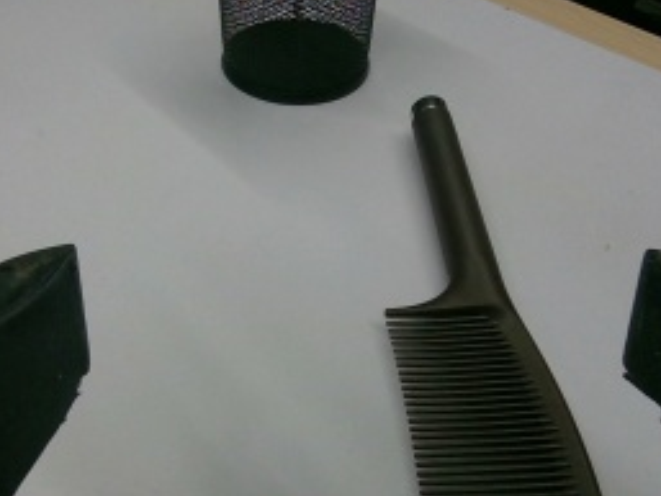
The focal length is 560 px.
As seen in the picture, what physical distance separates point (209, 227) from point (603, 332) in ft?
0.508

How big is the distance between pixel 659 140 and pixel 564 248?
10.3cm

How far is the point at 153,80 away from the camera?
0.295 m

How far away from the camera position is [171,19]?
1.125 ft

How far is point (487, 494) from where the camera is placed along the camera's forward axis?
6.24 inches

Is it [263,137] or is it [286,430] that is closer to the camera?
[286,430]

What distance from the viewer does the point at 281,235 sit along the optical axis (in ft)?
0.746

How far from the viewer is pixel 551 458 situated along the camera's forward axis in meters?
0.162

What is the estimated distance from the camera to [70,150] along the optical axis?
253 mm

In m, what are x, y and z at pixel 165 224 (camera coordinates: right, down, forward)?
(-0.068, -0.010, 0.226)

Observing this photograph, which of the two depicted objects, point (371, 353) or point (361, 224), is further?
point (361, 224)

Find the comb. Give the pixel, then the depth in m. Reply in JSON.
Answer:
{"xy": [484, 415], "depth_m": 0.171}

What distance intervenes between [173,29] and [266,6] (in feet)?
0.354

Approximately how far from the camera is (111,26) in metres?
0.332

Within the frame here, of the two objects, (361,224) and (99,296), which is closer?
(99,296)

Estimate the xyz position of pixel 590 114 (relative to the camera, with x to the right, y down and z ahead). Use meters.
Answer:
(0.137, -0.071, 0.298)

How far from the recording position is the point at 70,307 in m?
0.079

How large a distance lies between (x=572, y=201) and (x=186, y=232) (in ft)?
0.555

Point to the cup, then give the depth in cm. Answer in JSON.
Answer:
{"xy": [297, 1], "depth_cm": 24.8}
